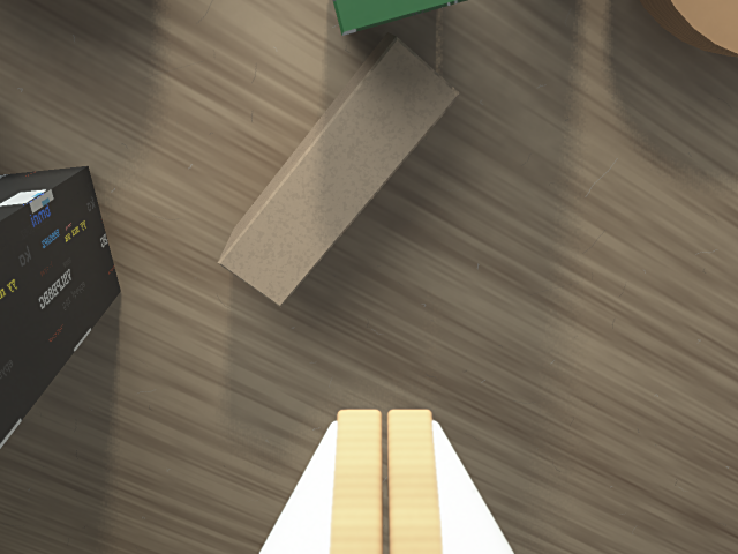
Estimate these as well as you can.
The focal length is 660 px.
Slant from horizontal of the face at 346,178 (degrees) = 0
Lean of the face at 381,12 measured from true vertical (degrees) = 90
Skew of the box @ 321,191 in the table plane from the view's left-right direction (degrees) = 50
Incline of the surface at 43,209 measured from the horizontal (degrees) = 90
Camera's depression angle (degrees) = 68
